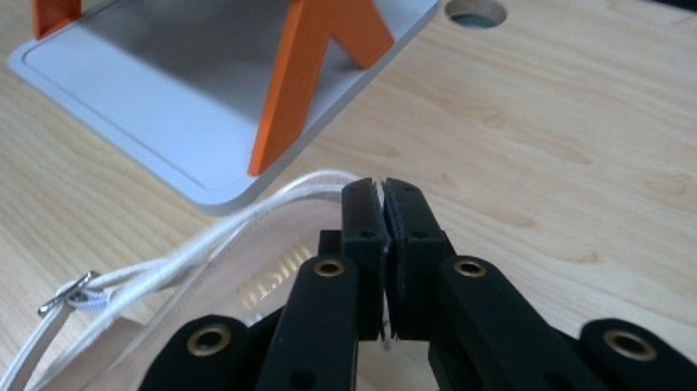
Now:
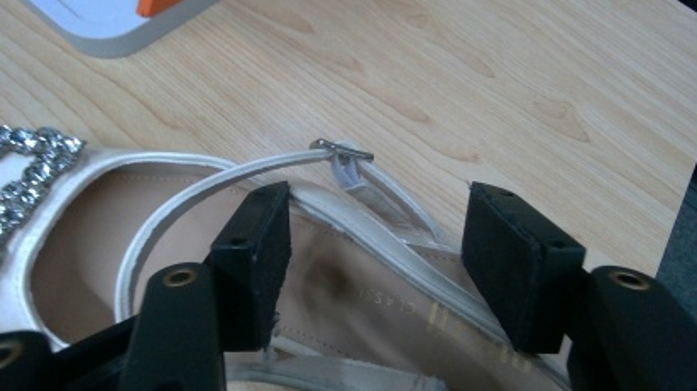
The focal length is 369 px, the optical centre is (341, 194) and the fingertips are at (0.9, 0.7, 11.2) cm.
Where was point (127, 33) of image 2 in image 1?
[242, 193]
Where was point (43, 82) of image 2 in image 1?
[175, 245]
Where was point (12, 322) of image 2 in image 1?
out of view
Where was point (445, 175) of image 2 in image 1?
[566, 281]
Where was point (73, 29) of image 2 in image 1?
[198, 198]
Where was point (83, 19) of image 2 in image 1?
[205, 187]
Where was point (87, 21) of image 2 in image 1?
[208, 188]
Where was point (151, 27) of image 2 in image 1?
[259, 183]
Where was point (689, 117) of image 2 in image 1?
out of view
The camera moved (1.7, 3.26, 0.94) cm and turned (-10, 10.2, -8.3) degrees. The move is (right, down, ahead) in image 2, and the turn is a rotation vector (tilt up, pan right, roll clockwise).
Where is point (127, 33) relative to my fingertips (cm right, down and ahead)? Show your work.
Same point in image 1: (242, 193)
Lens distortion: small
Without the rotation = (242, 193) rotated by (10, -10.2, 8.3) degrees = (171, 105)
Parallax in y = 105 - 33 = 72 px
Pixels from centre = 105 - 194 = -89 px
Depth = (focal length * move down - pixels from centre * move ahead) / parallax = (369 * 3.26 - (-89) * 0.94) / 72 = (1202.94 - (-83.66)) / 72 = 1286.6 / 72 = 17.9 cm
Right of the camera ≈ -10.5 cm
Down from the camera ≈ -7.9 cm
Offset = (right, down, depth) - fingertips = (-10.5, -7.9, 17.9) - (0.9, 0.7, 11.2) = (-11.4, -8.6, 6.7) cm
If I closed now, would that point be between the fingertips? no
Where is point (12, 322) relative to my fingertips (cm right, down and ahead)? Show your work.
Same point in image 1: out of view, so can't triangulate
Depth by eye ≈ 10.6 cm
Right of the camera = (x - centre x) * depth / focal length = (12 - 341) * 10.6 / 369 = -9.5 cm
Down from the camera = (y - centre y) * depth / focal length = (322 - 194) * 10.6 / 369 = 3.7 cm
Offset = (right, down, depth) - fingertips = (-9.5, 3.7, 10.6) - (0.9, 0.7, 11.2) = (-10.4, 3.0, -0.6) cm
If I closed now, would that point be between the fingertips? no
